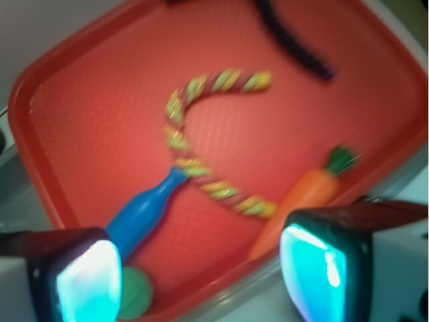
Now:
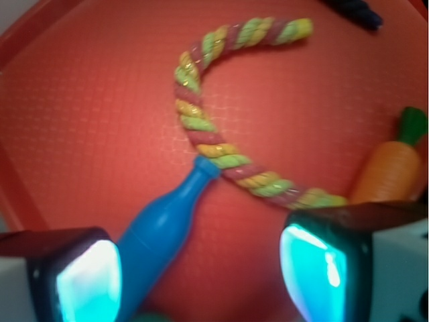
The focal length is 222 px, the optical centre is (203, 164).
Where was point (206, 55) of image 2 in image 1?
[189, 95]
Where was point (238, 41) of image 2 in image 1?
[214, 87]
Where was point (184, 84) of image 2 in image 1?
[171, 115]
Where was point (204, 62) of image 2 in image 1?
[187, 101]
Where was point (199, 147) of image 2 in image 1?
[177, 159]
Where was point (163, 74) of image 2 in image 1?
[160, 103]
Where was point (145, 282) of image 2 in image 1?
[129, 245]
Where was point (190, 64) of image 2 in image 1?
[177, 101]
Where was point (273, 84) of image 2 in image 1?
[237, 119]
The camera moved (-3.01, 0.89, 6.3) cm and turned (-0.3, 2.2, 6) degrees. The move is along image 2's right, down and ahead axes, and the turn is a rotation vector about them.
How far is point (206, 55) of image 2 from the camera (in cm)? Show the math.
Same point in image 1: (189, 95)
Lens distortion: small
Corrected for the turn = (189, 95) rotated by (0.3, -2.2, -6) degrees = (173, 96)
Disparity in y = 96 - 55 = 41 px
Pixels from centre = 96 - 164 = -68 px
Depth = (focal length * move down - pixels from centre * move ahead) / disparity = (222 * 0.89 - (-68) * 6.3) / 41 = (197.58 - (-428.4)) / 41 = 625.98 / 41 = 15.3 cm
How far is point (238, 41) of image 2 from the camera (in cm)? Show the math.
Same point in image 1: (214, 87)
Lens distortion: small
Corrected for the turn = (214, 87) rotated by (0.3, -2.2, -6) degrees = (197, 85)
Disparity in y = 85 - 41 = 44 px
Pixels from centre = 85 - 164 = -79 px
Depth = (focal length * move down - pixels from centre * move ahead) / disparity = (222 * 0.89 - (-79) * 6.3) / 44 = (197.58 - (-497.7)) / 44 = 695.28 / 44 = 15.8 cm
